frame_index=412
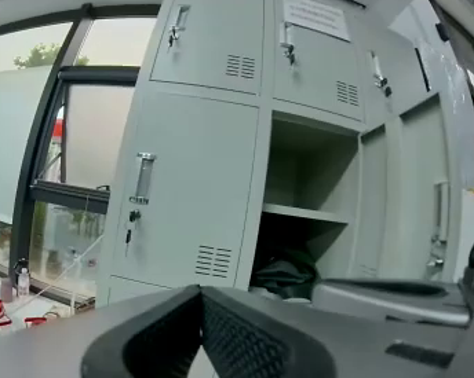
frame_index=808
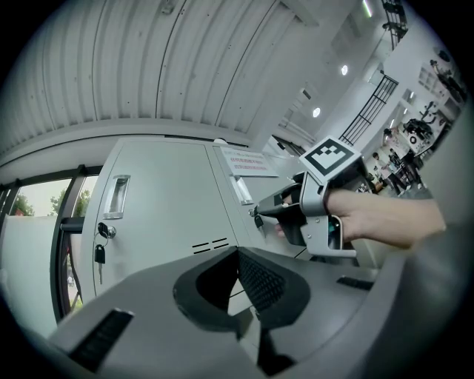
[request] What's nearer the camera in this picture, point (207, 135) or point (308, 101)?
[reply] Point (207, 135) is nearer the lens.
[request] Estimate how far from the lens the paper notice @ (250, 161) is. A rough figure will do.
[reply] Depth: 17 inches.
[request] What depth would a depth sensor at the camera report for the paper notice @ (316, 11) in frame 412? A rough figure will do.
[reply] About 21 inches from the camera.
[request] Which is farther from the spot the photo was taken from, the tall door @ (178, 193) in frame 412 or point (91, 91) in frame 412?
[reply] Farther: point (91, 91) in frame 412
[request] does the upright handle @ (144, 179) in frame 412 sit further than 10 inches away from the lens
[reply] yes
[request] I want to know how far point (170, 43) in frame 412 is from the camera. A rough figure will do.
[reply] That's 16 inches.
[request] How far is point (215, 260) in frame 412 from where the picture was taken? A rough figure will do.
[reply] Somewhere near 17 inches.
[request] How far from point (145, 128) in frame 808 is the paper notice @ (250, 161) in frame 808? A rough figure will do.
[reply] 47 inches
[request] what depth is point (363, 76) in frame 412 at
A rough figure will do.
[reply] Its depth is about 21 inches.
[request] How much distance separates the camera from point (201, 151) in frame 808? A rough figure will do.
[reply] Maybe 14 inches.
